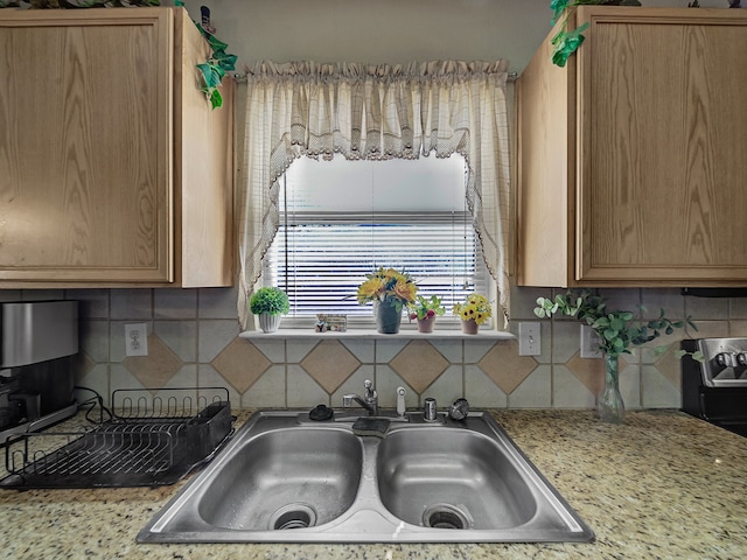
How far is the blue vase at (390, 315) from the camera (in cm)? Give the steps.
Opposite edges: (389, 299), (389, 334)
True size ≈ 13.0 cm
Size in pixels = 334 - 299 = 35 px
Focal length ≈ 370 px
Depth = focal length × true size / size in pixels = 370 × 13.0 / 35 = 137.4 cm
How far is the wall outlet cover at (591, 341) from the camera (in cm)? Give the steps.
Opposite edges: (588, 325), (588, 358)
True size ≈ 12.4 cm
Size in pixels = 358 - 325 = 33 px
Depth = focal length × true size / size in pixels = 370 × 12.4 / 33 = 139.0 cm
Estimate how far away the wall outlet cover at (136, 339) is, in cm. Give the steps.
Opposite edges: (136, 323), (136, 356)
True size ≈ 12.8 cm
Size in pixels = 356 - 323 = 33 px
Depth = focal length × true size / size in pixels = 370 × 12.8 / 33 = 143.5 cm
